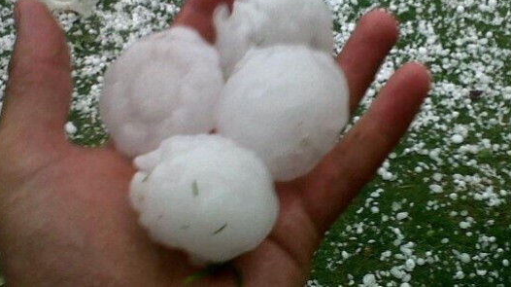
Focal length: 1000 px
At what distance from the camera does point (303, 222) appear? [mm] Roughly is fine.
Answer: 381
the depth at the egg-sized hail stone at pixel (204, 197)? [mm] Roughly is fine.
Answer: 339
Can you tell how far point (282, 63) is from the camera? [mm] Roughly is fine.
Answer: 375
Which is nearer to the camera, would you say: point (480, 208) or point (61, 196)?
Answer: point (61, 196)
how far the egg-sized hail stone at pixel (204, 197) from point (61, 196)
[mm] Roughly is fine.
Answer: 53
